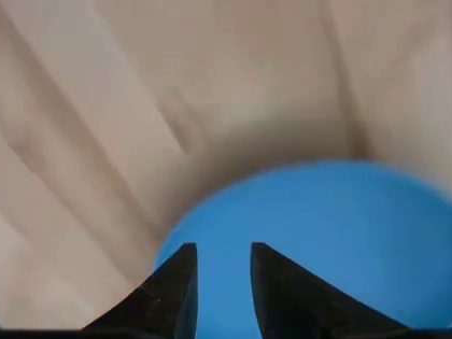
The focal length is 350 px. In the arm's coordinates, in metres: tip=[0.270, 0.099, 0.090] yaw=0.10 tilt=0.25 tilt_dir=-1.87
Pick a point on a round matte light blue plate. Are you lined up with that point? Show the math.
Round matte light blue plate: pixel (375, 231)
Where the gripper would land: (233, 128)
Error right in the image ≈ 0.091 m
Error up in the image ≈ -0.062 m
Image right, in the arm's axes = (cos(yaw), sin(yaw)) = (cos(0.10), sin(0.10)) = (0.995, 0.100)
Image up, in the arm's axes = (-sin(yaw), cos(yaw)) = (-0.100, 0.995)
Move = error right * image right + error up * image up = 0.091 * (0.995, 0.100) + (-0.062) * (-0.100, 0.995) = (0.097, -0.053) m
New position = tip + move = (0.270, 0.099) + (0.097, -0.053) = (0.367, 0.046) m
Length of the move = sqrt(0.097^2 + (-0.053)^2) = 0.111 m
Lined up (within 0.02 m)? 0.111 >= 0.02, so no
